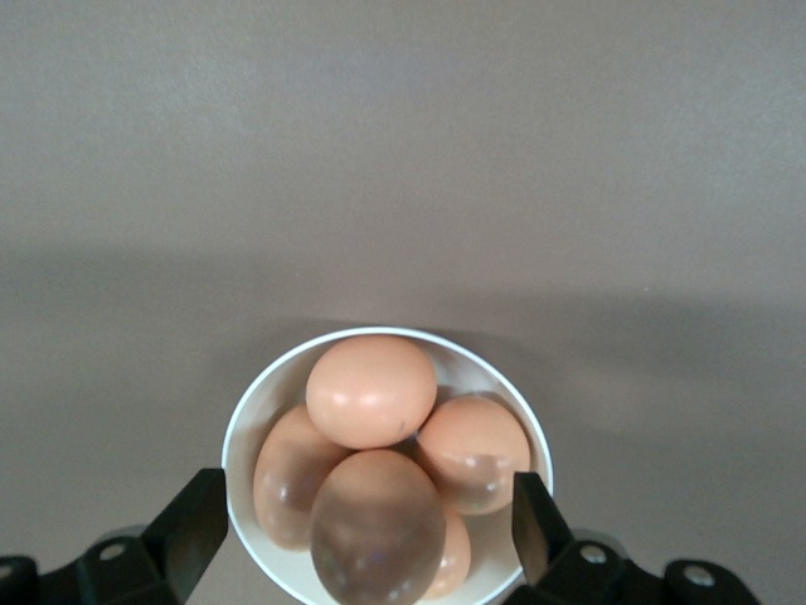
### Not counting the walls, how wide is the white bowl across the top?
about 11 cm

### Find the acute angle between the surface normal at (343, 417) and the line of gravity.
about 7 degrees

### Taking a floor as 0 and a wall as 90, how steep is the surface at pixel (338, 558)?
about 33 degrees

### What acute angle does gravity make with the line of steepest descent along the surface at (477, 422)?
about 35 degrees

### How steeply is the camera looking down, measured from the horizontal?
about 78 degrees

